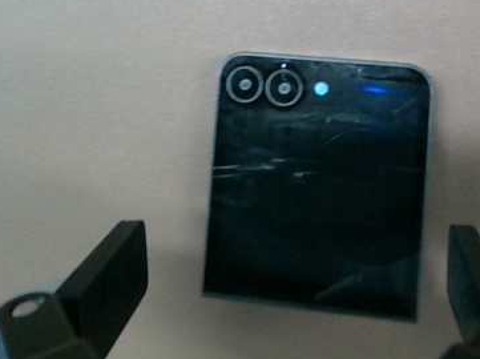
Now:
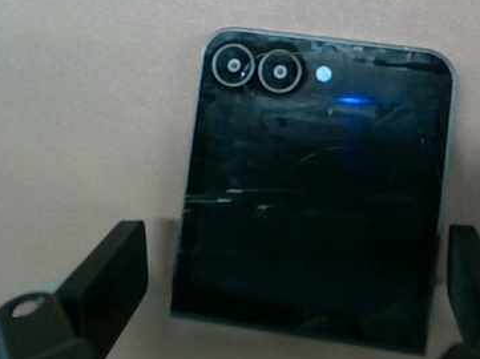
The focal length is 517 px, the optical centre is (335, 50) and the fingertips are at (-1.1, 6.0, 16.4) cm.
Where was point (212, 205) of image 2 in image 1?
[233, 203]
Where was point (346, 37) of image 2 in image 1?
[339, 56]
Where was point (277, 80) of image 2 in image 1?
[282, 95]
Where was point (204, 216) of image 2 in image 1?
[226, 211]
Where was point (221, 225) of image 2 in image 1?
[241, 219]
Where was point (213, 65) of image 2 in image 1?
[228, 86]
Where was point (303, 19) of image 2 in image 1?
[303, 40]
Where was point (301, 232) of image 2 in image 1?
[308, 223]
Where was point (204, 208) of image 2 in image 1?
[226, 205]
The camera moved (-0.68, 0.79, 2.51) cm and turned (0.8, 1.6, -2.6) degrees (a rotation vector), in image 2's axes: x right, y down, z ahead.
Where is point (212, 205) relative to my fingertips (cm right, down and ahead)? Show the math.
Match in image 1: (233, 203)
Lens distortion: small
Without the rotation = (233, 203) rotated by (-0.8, -1.6, 2.6) degrees = (210, 207)
Disparity in x = 210 - 212 = -2 px, too small to triangulate
Depth by eye ≈ 14.5 cm
Right of the camera = (x - centre x) · depth / focal length = (212 - 335) · 14.5 / 517 = -3.4 cm
Down from the camera = (y - centre y) · depth / focal length = (205 - 50) · 14.5 / 517 = 4.3 cm
From the fingertips = (right, down, depth) - fingertips = (-3.4, 4.3, 14.5) - (-1.1, 6.0, 16.4) = (-2.3, -1.7, -1.9) cm
Between the fingers? no
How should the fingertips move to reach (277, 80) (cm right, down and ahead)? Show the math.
Match in image 1: (282, 95)
Lens distortion: small
Without the rotation = (282, 95) rotated by (-0.8, -1.6, 2.6) degrees = (265, 100)
Disparity in y = 100 - 80 = 20 px
Pixels from centre = 100 - 50 = 50 px
Depth = (focal length · move down - pixels from centre · move ahead) / disparity = (517 · 0.79 - 50 · 2.51) / 20 = (408.43 - 125.5) / 20 = 282.93 / 20 = 14.1 cm
Right of the camera = (x - centre x) · depth / focal length = (277 - 335) · 14.1 / 517 = -1.6 cm
Down from the camera = (y - centre y) · depth / focal length = (80 - 50) · 14.1 / 517 = 0.8 cm
From the fingertips = (right, down, depth) - fingertips = (-1.6, 0.8, 14.1) - (-1.1, 6.0, 16.4) = (-0.5, -5.2, -2.3) cm
Between the fingers? no
